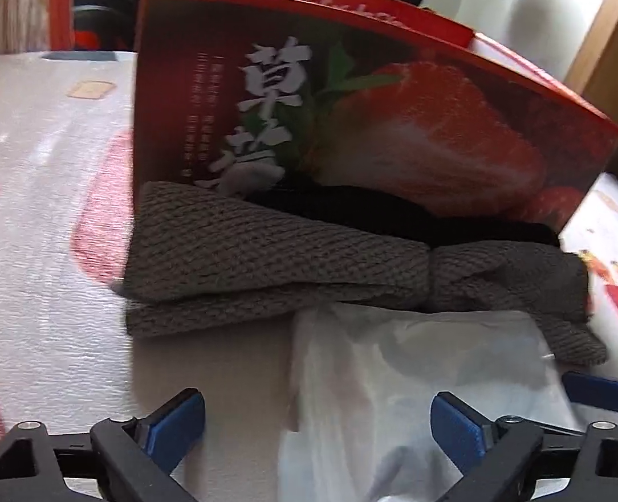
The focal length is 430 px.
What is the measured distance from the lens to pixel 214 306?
165mm

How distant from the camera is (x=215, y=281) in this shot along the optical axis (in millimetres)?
160

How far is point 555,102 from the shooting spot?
196 mm

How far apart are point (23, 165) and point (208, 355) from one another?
0.18 metres

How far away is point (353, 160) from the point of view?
0.20 meters

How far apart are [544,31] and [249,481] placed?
866mm

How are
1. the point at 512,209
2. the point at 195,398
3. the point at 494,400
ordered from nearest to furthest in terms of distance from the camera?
the point at 195,398 → the point at 494,400 → the point at 512,209

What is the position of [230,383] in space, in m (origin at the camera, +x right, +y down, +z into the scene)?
(-0.032, 0.052, 0.163)

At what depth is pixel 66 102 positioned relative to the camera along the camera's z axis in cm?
30.0

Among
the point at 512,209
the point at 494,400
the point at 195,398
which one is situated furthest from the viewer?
the point at 512,209

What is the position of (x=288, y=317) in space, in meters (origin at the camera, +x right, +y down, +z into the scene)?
(-0.009, 0.030, 0.193)

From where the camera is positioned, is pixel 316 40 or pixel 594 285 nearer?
pixel 316 40

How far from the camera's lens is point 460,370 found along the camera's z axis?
170 millimetres

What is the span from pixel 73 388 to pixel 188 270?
0.215ft

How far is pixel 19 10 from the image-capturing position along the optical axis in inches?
15.76

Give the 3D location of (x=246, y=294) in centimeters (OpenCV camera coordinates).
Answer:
(-2.5, 1.7, 17.0)

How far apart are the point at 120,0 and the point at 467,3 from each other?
2.725 feet

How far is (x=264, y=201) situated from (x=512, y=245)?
0.432 feet

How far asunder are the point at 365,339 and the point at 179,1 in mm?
157

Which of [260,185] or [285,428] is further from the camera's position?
[260,185]

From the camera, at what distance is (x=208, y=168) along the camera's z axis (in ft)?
0.62

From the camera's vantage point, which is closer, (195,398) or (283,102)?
(195,398)

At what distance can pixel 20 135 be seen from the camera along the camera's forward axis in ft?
0.83
